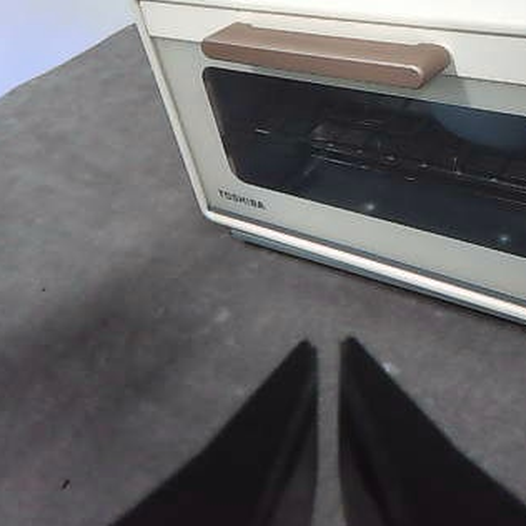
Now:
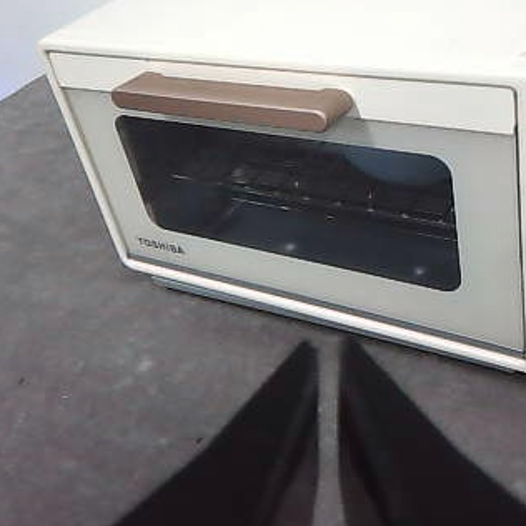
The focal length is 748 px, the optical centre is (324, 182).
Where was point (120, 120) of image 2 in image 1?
[207, 71]
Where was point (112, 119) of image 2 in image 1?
[199, 69]
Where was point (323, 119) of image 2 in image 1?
[419, 75]
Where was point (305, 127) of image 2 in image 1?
[399, 83]
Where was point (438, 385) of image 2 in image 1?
[520, 356]
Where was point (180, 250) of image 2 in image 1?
[260, 205]
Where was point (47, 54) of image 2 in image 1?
[138, 2]
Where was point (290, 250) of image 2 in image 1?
[370, 210]
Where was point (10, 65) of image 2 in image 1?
[95, 16]
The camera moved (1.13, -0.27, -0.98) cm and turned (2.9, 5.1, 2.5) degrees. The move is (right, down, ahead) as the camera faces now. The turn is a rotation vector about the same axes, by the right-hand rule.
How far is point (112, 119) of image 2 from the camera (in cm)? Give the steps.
In image 1: (199, 69)
Lens distortion: small
Corrected for the turn = (199, 69) rotated by (-2.9, -5.1, -2.5) degrees = (126, 113)
Disparity in x = 126 − 112 = 14 px
Pixels from centre = 126 − 324 = -198 px
Depth = (focal length × move right − pixels from centre × move ahead) ÷ disparity = (748 × 1.13 − (-198) × (-0.98)) ÷ 14 = (845.24 − 194.04) ÷ 14 = 651.2 ÷ 14 = 46.5 cm
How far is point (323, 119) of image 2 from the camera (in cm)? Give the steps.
In image 1: (419, 75)
Lens distortion: small
Corrected for the turn = (419, 75) rotated by (-2.9, -5.1, -2.5) degrees = (348, 111)
Disparity in x = 348 − 323 = 25 px
Pixels from centre = 348 − 324 = 24 px
Depth = (focal length × move right − pixels from centre × move ahead) ÷ disparity = (748 × 1.13 − 24 × (-0.98)) ÷ 25 = (845.24 − (-23.52)) ÷ 25 = 868.76 ÷ 25 = 34.8 cm
